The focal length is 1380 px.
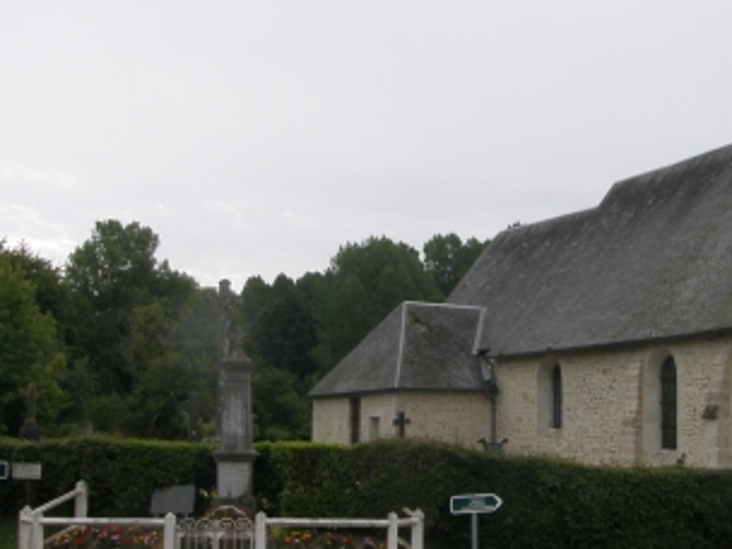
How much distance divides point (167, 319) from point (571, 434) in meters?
39.0

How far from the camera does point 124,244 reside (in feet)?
239

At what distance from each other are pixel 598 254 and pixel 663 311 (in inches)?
218

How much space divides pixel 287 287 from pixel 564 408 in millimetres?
48834

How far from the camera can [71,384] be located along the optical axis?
59.4 m

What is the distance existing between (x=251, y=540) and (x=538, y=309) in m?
16.3

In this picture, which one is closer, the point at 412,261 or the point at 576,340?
the point at 576,340

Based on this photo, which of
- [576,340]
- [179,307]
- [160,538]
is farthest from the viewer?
[179,307]

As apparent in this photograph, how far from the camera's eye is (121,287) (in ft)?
235

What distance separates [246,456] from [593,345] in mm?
10396

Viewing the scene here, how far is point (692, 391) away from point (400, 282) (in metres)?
39.2

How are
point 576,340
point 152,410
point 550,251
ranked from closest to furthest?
point 576,340 < point 550,251 < point 152,410

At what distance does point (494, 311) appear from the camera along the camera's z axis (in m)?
34.2

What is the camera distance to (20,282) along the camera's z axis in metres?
50.6

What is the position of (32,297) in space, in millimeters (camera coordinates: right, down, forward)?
(-11614, 773, 50969)

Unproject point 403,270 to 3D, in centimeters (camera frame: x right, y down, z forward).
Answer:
(176, -17, 6408)

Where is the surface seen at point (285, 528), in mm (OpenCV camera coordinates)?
(-1024, 3330, 18604)

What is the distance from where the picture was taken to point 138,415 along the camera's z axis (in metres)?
58.1

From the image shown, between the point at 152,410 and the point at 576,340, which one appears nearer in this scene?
the point at 576,340

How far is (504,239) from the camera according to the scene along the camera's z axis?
38.4 meters

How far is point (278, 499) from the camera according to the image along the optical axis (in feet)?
68.2

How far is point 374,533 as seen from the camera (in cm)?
1765
